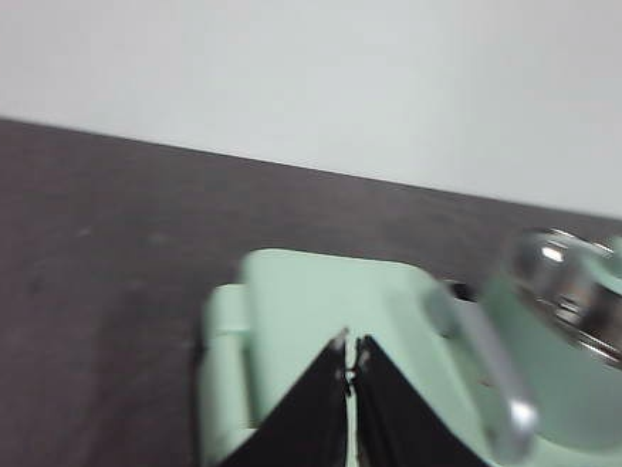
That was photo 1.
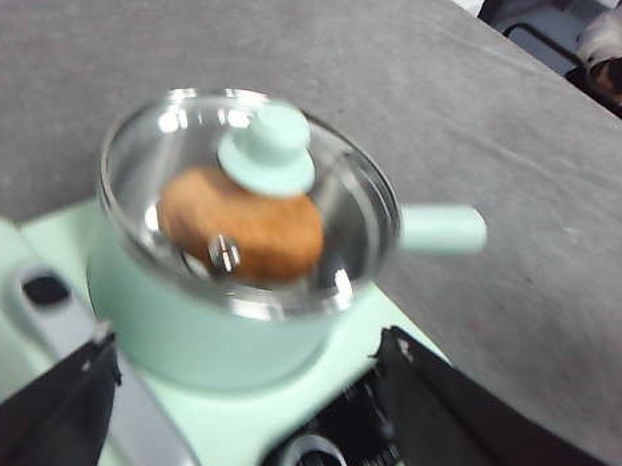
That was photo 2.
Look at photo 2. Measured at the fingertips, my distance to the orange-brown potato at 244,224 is 181 millimetres.
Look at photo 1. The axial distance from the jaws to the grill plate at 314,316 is 286 millimetres.
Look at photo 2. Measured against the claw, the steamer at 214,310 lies left.
